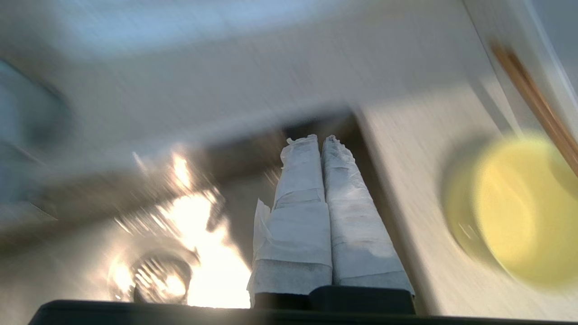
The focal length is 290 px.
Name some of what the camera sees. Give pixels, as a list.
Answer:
- brown chopsticks (538, 106)
- pale-yellow bowl (519, 207)

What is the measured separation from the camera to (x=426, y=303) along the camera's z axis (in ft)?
0.851

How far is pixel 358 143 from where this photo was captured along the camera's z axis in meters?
0.293

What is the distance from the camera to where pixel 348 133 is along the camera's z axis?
11.88 inches

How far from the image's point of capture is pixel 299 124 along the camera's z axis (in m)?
0.285

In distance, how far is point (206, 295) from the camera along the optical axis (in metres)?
0.422
